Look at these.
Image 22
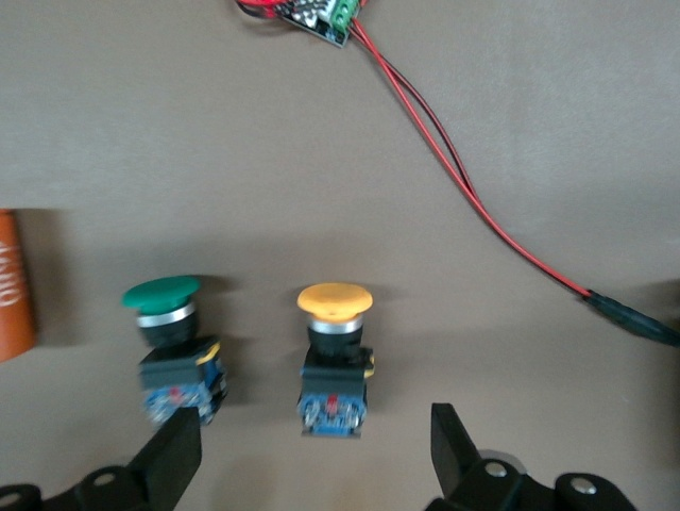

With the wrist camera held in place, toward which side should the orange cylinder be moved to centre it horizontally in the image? right
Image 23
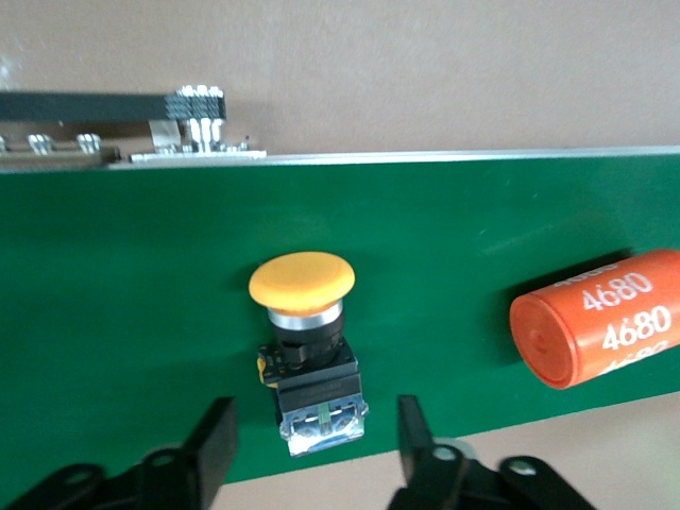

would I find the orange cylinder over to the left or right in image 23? right
